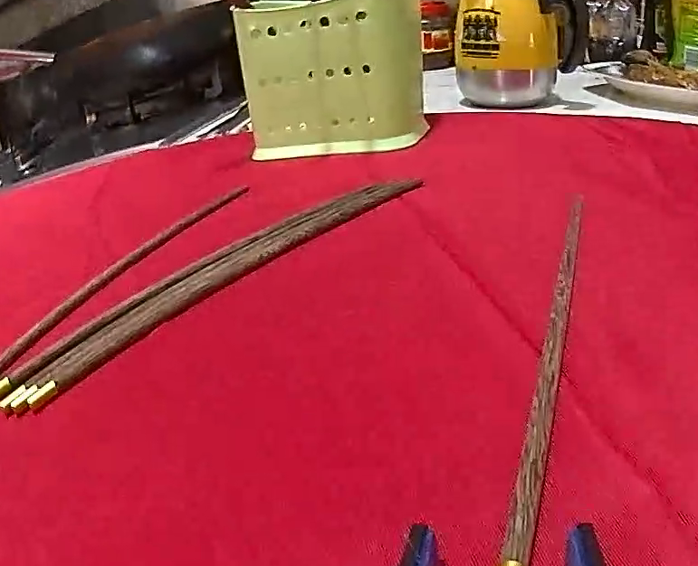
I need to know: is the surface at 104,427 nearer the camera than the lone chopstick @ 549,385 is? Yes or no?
no
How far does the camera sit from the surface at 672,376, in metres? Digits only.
0.160
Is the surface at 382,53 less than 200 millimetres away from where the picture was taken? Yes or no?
no
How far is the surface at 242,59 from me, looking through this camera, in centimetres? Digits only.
42.3
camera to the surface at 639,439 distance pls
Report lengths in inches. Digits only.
5.5
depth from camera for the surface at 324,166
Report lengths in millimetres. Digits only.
409
